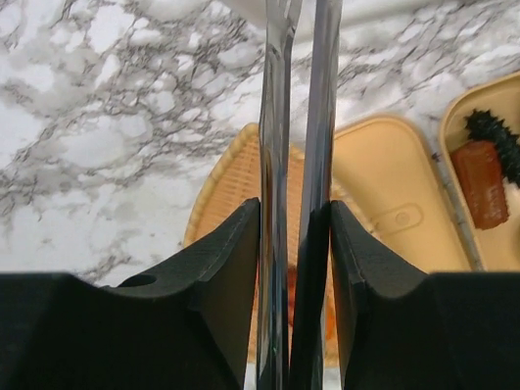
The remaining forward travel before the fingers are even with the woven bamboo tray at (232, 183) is 13 cm.
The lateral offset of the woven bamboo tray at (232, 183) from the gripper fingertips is 7 cm to the left.
